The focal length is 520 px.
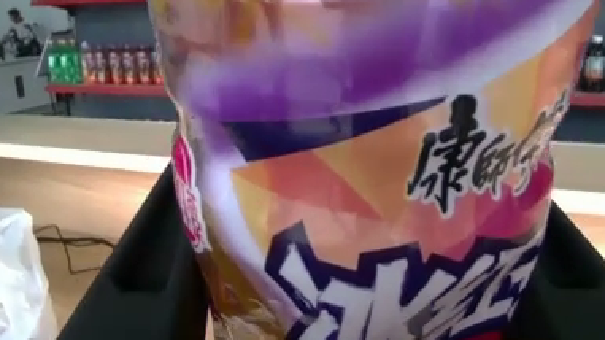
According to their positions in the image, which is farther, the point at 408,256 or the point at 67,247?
the point at 67,247

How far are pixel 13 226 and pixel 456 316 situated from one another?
1.755 ft

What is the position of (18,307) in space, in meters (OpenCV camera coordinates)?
(-0.254, 0.123, 0.462)

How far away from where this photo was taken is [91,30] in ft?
7.186

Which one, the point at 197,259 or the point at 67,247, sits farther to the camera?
the point at 67,247

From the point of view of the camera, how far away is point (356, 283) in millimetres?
70

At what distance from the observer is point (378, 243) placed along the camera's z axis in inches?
2.66

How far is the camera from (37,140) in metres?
0.640

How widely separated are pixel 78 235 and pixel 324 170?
74.5cm

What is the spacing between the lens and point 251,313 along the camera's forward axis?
7.9 cm

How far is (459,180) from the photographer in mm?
65

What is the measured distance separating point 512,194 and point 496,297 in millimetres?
18

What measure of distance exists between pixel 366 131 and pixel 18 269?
50.5cm

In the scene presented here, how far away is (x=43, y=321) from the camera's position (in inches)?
18.88

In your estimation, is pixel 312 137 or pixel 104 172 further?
pixel 104 172

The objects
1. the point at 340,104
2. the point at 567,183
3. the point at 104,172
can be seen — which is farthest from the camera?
the point at 104,172

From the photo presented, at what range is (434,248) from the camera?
69 mm

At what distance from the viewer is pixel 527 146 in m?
0.067

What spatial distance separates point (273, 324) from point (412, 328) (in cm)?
2.0

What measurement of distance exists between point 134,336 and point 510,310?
57mm

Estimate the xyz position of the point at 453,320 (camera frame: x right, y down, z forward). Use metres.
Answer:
(0.022, 0.022, 0.076)

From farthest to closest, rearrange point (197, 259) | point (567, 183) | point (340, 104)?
point (567, 183)
point (197, 259)
point (340, 104)

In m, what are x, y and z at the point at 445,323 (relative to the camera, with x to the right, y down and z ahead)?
(0.021, 0.022, 0.076)
